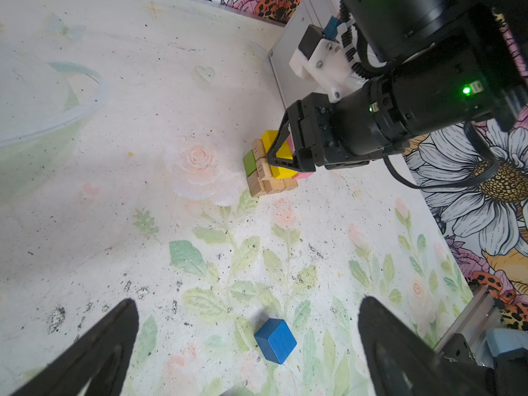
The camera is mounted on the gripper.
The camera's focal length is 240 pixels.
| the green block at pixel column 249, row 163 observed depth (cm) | 35.6 |
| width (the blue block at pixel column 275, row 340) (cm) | 3.9 |
